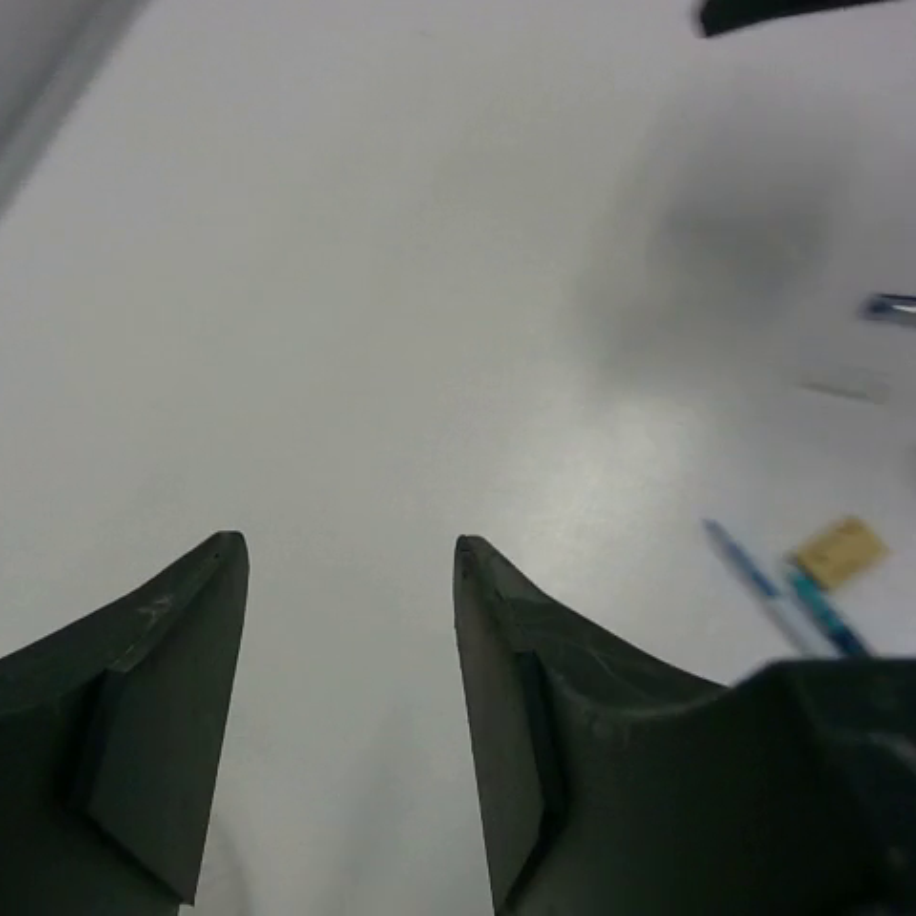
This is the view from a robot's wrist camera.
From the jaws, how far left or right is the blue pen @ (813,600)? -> 20.6 centimetres to the right
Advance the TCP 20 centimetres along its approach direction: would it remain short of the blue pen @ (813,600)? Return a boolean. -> false
